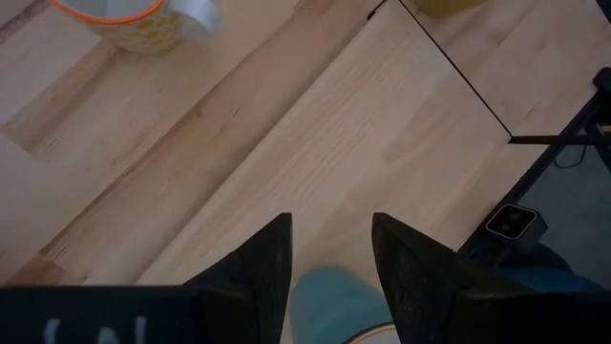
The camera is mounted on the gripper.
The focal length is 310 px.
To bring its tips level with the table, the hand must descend 17.5 cm.
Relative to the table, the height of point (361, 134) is 0.0 cm.
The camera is 27.6 cm above the table.
